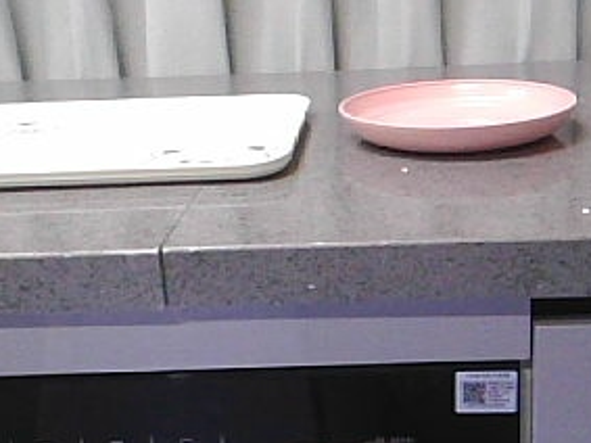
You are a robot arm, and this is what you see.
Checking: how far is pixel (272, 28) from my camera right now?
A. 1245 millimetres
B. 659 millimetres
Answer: A
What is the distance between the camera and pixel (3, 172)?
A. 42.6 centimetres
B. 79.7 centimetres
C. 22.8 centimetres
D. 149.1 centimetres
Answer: B
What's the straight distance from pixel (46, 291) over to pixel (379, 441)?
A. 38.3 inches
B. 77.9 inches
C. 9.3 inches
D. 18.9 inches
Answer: C
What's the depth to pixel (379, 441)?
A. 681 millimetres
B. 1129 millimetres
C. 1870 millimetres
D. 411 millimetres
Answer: A
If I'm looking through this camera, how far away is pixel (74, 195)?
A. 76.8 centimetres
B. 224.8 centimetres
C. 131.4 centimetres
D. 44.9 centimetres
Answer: A
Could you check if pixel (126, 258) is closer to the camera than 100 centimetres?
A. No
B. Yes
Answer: B
